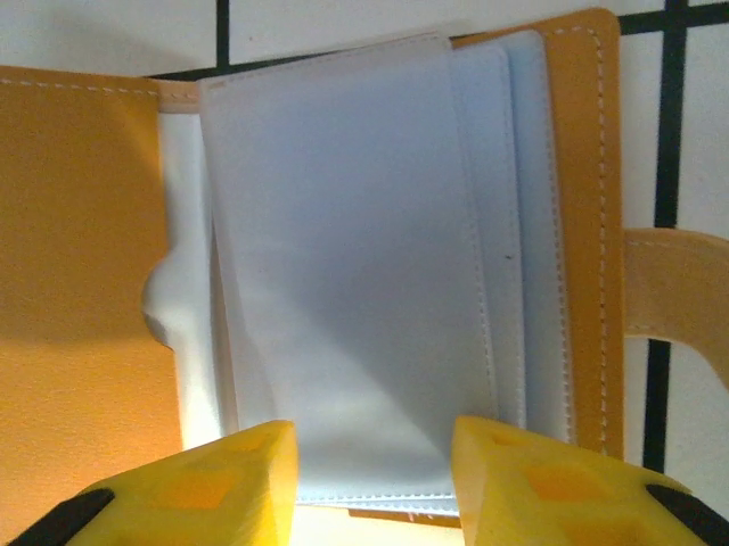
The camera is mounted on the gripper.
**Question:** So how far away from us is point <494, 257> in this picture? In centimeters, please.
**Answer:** ~8.9 centimeters

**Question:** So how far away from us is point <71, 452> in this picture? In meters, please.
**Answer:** ~0.106 meters

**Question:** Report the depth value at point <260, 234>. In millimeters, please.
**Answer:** ~95 millimeters

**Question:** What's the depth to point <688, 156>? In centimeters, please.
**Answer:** ~8.4 centimeters

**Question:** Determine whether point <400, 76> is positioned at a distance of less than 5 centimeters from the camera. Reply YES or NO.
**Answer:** NO

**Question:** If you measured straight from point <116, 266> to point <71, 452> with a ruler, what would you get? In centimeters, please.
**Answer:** ~4.6 centimeters

